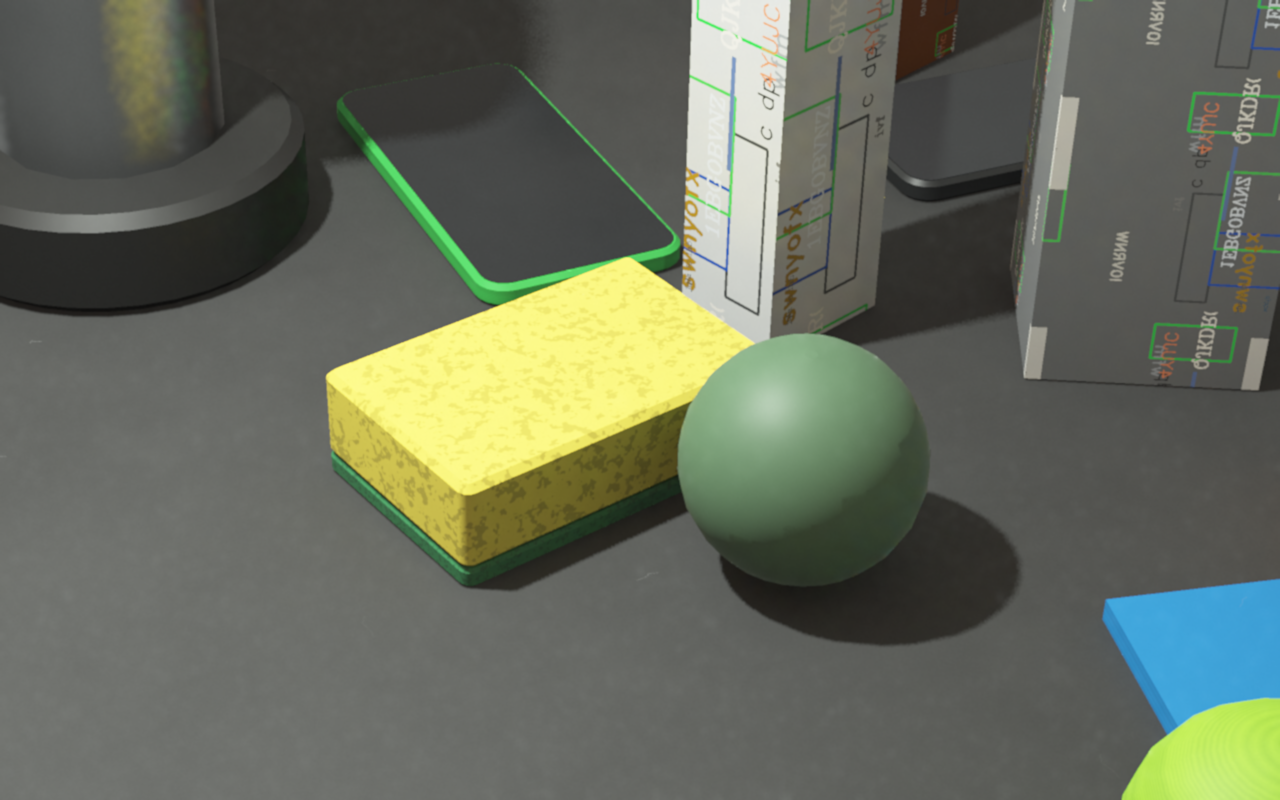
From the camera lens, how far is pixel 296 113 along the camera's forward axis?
0.79m

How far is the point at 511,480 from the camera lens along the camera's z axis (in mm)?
627

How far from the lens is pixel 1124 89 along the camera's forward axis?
0.67m

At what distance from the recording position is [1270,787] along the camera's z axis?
49.1 cm

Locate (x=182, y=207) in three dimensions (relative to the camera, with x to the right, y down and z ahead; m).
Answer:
(-0.141, -0.059, 0.735)

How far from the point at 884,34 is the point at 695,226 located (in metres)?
0.08

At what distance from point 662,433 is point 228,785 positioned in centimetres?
15.8

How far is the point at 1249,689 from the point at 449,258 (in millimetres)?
300

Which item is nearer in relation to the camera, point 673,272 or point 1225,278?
point 1225,278

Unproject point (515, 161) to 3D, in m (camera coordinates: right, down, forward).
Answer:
(-0.043, -0.082, 0.816)

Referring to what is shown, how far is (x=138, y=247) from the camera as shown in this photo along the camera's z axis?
73.2 cm

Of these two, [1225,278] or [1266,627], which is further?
[1225,278]

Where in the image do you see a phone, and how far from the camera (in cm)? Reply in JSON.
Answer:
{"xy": [503, 181], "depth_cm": 80.4}

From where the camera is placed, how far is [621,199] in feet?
2.61

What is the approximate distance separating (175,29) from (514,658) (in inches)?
9.51

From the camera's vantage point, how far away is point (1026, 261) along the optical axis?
736 millimetres

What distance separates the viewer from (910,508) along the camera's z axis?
24.28 inches

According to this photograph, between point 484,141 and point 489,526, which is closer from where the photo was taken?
point 489,526
